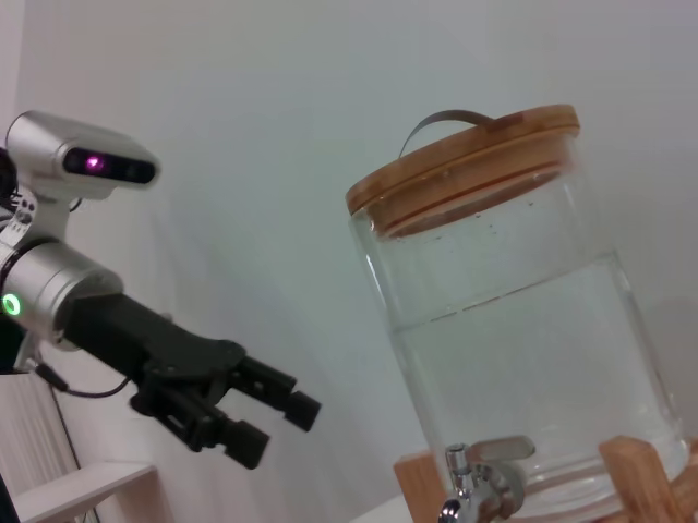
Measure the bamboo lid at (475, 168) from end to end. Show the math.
Real span ~ 12.5 cm
Edge pixels: (368, 212), (578, 126)
Span in pixels = sqrt((578 - 368)**2 + (212 - 126)**2) = 227 px
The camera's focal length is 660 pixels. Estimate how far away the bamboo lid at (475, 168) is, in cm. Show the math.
Depth = focal length * real span / span in pixels = 660 * 12.5 / 227 = 36.3 cm
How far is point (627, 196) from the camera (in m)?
0.499
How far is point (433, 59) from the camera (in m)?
0.620
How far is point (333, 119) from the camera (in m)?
0.738
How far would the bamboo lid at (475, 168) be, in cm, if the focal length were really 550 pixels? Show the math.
Depth = focal length * real span / span in pixels = 550 * 12.5 / 227 = 30.3 cm
